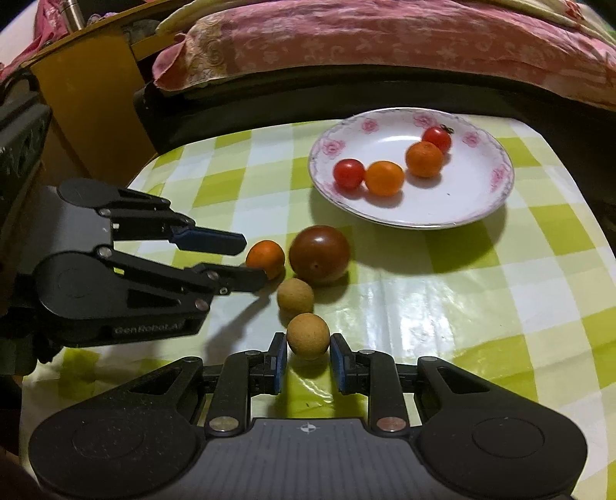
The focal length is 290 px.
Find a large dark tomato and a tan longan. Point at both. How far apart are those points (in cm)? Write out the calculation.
Large dark tomato: at (319, 254), depth ≈ 18.1 cm
Tan longan: at (295, 295), depth ≈ 18.4 cm
Difference in the image plane ≈ 3.1 cm
Depth difference = 18.4 - 18.1 = 0.3 cm
Straight-line distance = sqrt(difference in the image plane^2 + depth difference^2) = sqrt(3.1^2 + 0.3^2) = 3.1 cm
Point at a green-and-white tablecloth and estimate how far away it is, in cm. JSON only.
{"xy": [481, 300], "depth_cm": 16.9}
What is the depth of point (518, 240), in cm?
18.5
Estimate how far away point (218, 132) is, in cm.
36.8
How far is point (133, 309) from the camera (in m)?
0.103
